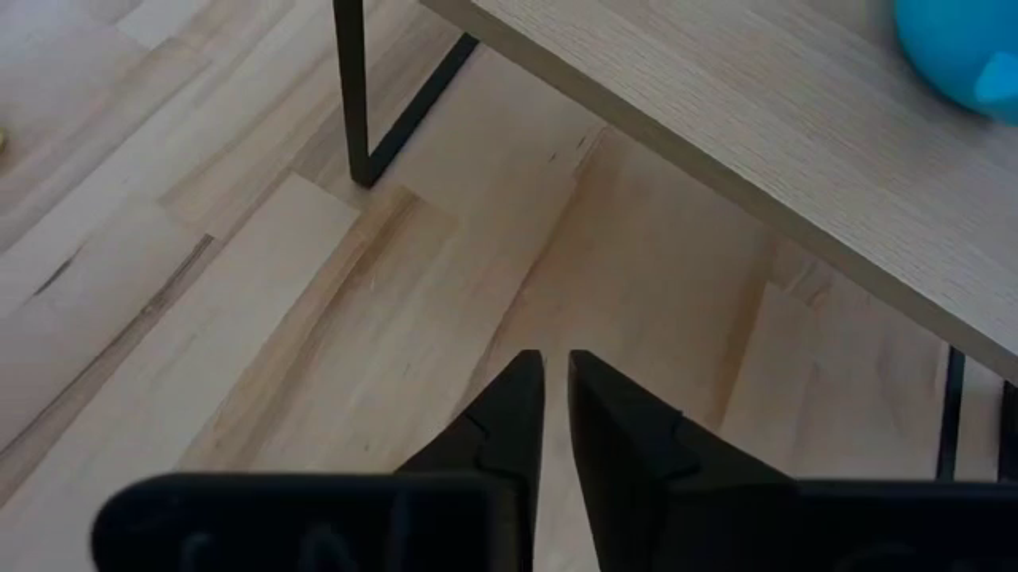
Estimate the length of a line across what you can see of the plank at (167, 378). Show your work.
Physical span ≈ 4.5 cm
Edges: (134, 351), (210, 414)
Apparent span = √((210 − 134)² + (414 − 351)²) = 99 px
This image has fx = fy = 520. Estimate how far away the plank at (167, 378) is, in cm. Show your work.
Depth = focal length × physical span ÷ apparent span = 520 × 4.5 ÷ 99 = 23.6 cm
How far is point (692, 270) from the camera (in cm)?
32.9
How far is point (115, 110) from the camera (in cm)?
25.9
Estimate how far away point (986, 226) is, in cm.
18.2
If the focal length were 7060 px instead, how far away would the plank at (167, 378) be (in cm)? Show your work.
Depth = focal length × physical span ÷ apparent span = 7060 × 4.5 ÷ 99 = 320.9 cm
